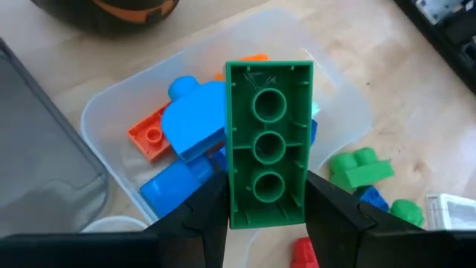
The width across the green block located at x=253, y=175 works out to 32 mm.
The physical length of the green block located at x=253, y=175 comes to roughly 64 mm.
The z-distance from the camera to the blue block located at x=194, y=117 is 180 mm.
